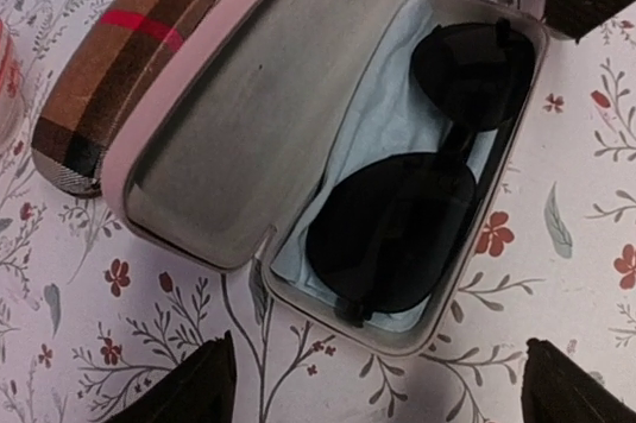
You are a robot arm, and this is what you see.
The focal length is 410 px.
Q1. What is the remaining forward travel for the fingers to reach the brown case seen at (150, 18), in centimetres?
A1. 12.7

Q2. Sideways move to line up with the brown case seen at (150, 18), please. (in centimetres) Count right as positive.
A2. -11.5

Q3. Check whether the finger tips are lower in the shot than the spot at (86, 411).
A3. No.

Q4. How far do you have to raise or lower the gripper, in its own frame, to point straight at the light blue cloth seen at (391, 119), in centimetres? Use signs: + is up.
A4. 3.0

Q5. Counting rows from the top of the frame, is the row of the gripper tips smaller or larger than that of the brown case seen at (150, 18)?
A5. Larger.

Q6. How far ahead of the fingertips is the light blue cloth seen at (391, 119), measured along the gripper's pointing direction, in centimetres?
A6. 9.7

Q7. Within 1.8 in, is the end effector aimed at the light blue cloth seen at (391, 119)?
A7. Yes.

